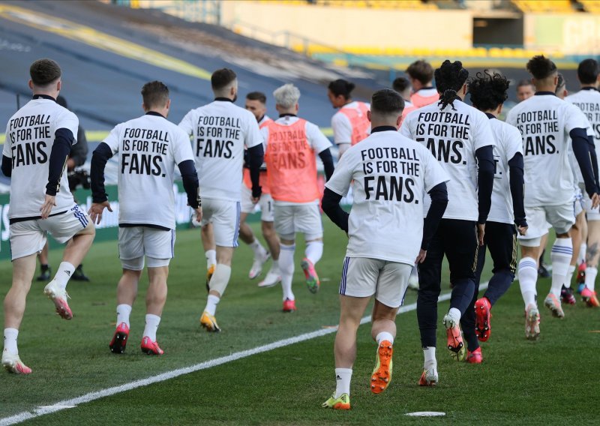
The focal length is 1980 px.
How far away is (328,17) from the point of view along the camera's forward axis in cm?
7540

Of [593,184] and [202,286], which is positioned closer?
[593,184]

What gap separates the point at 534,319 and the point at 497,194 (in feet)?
3.25

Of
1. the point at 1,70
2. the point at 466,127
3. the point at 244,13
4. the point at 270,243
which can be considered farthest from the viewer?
the point at 244,13

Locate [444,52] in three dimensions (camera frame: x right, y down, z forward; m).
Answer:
(5.35, -5.94, 73.61)

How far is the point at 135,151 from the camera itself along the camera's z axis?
45.6 feet

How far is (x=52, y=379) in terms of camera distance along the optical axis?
12.4m

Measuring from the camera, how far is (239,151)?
1670 centimetres

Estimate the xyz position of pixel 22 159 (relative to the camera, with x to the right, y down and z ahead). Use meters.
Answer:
(-1.83, -0.35, 13.10)

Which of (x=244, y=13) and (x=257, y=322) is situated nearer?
(x=257, y=322)

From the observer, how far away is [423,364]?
43.4 ft

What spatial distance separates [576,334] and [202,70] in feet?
129

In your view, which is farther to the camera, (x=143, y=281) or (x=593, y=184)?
(x=143, y=281)

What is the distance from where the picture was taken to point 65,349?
14671 mm

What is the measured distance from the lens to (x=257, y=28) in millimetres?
72475

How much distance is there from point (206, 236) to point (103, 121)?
1878 centimetres

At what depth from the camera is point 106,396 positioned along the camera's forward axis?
1131 cm

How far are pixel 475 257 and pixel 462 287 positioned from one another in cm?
21

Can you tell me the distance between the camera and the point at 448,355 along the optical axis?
1394 centimetres

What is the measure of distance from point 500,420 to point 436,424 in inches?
15.6

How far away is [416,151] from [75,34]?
141 feet

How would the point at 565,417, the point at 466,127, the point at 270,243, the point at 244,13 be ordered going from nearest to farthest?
the point at 565,417
the point at 466,127
the point at 270,243
the point at 244,13

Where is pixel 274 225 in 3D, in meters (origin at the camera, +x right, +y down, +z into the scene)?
(-0.26, 0.13, 20.16)
